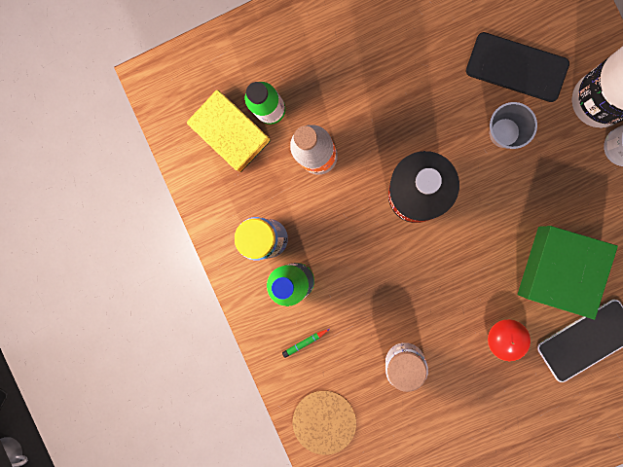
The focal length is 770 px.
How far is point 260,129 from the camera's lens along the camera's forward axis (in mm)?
1209

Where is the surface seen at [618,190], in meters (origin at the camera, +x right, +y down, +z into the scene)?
(0.475, -0.067, 1.197)

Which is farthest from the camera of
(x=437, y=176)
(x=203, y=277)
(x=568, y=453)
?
(x=203, y=277)

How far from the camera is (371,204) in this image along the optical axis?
1.230 meters

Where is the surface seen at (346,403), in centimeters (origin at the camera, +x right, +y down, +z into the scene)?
(5.5, 26.9, 122.8)

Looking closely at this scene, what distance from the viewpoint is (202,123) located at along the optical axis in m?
1.215

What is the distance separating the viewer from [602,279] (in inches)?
43.77

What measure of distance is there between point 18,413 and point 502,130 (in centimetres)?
136.8

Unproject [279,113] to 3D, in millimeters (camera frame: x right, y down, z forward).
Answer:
(-49, -186, 1201)

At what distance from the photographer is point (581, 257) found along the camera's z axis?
1.114 metres

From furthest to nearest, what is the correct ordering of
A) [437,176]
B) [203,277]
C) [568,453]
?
[203,277] → [568,453] → [437,176]

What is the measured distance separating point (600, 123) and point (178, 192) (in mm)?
663

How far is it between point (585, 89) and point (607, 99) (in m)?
0.082

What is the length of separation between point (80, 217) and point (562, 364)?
1.208 metres

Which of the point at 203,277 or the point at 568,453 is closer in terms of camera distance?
the point at 568,453

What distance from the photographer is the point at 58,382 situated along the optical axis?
190.0cm

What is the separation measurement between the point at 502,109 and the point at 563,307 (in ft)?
0.998

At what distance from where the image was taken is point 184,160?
1257 mm

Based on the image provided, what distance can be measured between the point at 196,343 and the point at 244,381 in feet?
0.489

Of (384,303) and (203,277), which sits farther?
(203,277)

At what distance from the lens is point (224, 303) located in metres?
1.250

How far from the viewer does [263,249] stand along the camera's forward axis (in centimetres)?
109.6
